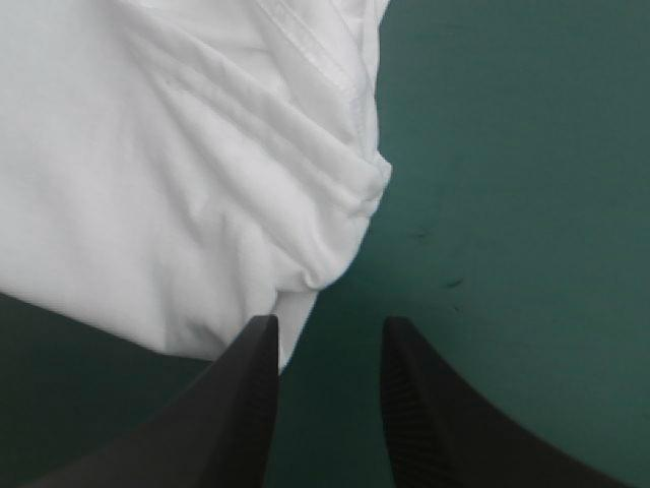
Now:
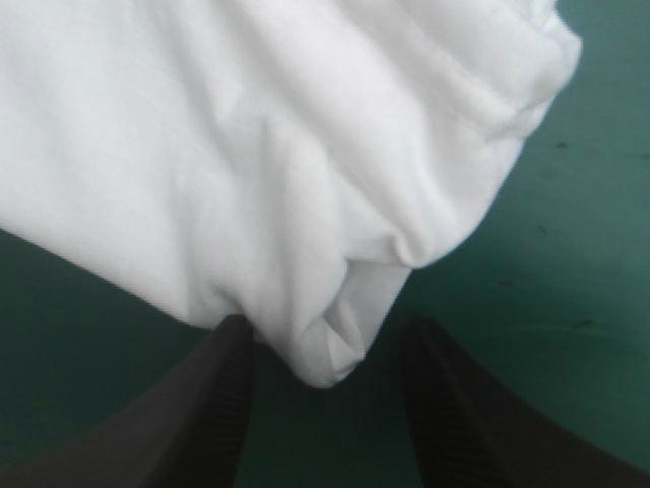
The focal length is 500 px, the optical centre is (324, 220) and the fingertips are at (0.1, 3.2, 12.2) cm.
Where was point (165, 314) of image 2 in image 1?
[147, 350]
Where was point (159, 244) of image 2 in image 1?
[146, 300]
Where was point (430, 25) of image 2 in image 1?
[315, 159]
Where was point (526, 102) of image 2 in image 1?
[365, 196]
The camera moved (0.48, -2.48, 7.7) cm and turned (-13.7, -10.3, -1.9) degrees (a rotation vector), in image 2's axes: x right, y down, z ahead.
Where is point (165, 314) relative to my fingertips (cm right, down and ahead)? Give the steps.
Same point in image 1: (147, 350)
Lens distortion: small
With the camera's turn undone = (147, 350) rotated by (13.7, 10.3, 1.9) degrees = (245, 220)
Parallax in y = 220 − 314 = -94 px
Pixels from centre = 220 − 220 = 0 px
Depth = (focal length × move down − pixels from centre × move ahead) ÷ parallax = (500 × (-2.48) − 0 × 7.7) ÷ (-94) = (-1240 − 0) ÷ (-94) = -1240 ÷ (-94) = 13.2 cm
Right of the camera = (x − centre x) × depth ÷ focal length = (165 − 324) × 13.2 ÷ 500 = -4.2 cm
Down from the camera = (y − centre y) × depth ÷ focal length = (314 − 220) × 13.2 ÷ 500 = 2.5 cm
Offset = (right, down, depth) − fingertips = (-4.2, 2.5, 13.2) − (0.1, 3.2, 12.2) = (-4.3, -0.7, 1.0) cm
If I closed now, would that point be between the fingertips? maybe
